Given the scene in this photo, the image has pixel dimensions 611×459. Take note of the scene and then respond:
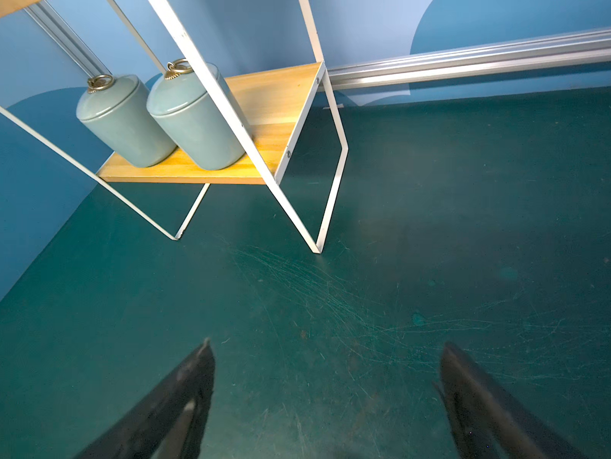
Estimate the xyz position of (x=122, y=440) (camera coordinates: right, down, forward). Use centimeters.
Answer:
(-4.4, 4.8, 6.7)

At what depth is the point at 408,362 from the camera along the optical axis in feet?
0.93

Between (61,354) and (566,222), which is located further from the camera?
(61,354)

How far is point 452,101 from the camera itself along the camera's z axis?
454 mm

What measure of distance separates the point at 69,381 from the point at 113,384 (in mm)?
86

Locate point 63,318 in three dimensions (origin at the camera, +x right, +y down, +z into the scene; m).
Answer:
(-0.430, 0.146, 0.492)

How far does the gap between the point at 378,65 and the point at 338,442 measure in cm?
51.7

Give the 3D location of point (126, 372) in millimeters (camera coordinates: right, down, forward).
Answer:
(-257, 191, 395)

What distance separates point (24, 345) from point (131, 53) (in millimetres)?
617

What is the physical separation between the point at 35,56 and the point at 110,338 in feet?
2.08

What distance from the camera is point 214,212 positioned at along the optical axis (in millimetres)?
510

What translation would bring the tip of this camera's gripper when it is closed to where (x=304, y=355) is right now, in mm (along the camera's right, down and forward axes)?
(-7, 97, 228)

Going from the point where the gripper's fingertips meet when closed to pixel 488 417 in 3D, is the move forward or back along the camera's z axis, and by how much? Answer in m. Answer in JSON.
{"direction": "back", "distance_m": 0.029}

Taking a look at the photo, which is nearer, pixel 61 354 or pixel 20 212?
pixel 61 354

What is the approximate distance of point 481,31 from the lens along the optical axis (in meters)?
0.38

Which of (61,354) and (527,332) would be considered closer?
(527,332)

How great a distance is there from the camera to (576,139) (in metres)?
0.34

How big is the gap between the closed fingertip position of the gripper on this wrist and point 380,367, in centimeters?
23.0

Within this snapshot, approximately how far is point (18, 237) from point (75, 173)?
17.6 cm

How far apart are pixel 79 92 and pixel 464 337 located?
3.176 ft

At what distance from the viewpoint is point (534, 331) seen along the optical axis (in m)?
0.26

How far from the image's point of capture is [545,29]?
0.35 meters

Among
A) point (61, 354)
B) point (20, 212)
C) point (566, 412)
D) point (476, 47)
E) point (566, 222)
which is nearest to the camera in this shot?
point (566, 412)

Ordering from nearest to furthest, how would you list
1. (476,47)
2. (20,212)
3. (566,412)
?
(566,412) → (476,47) → (20,212)

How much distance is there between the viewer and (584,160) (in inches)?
12.70

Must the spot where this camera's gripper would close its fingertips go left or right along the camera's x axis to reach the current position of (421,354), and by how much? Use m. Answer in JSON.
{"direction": "right", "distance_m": 0.122}

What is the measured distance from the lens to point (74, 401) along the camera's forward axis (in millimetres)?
398
